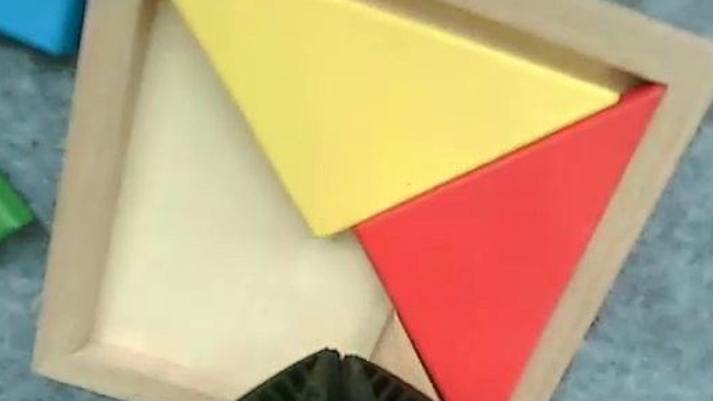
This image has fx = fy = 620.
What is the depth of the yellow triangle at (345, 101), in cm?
12.3
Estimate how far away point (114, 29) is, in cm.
12.2
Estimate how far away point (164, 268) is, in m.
0.146
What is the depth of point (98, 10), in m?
0.120
